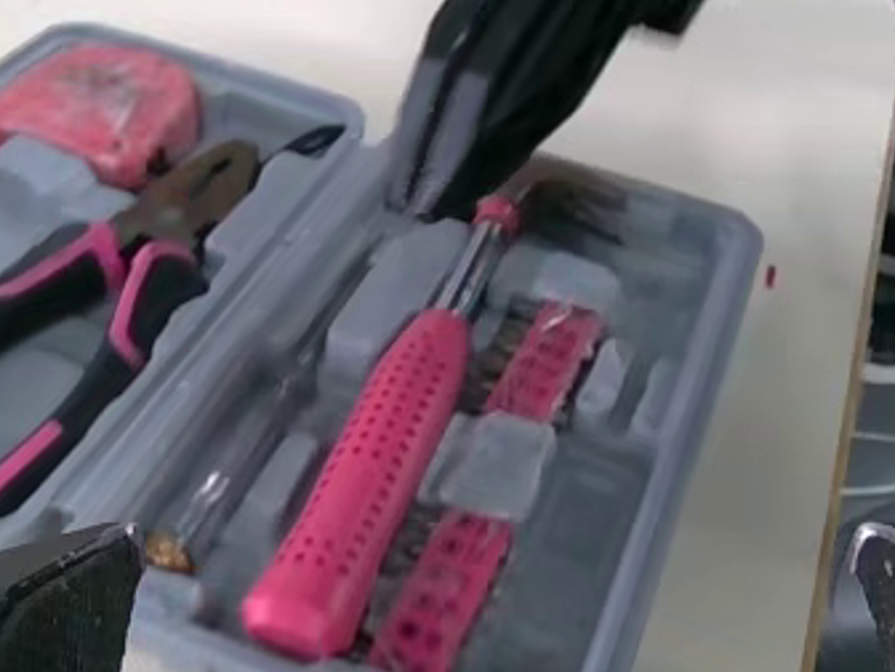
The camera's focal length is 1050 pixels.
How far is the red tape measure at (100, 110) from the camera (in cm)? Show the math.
Actual size ~ 6.2 cm
Endpoints: (4, 85), (200, 136)
Apparent size = sqrt((200 - 4)**2 + (136 - 85)**2) = 203 px
Depth = focal length * actual size / apparent size = 1050 * 6.2 / 203 = 32.1 cm
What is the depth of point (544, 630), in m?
0.23
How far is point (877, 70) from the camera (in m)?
0.42
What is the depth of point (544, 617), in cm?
23.3
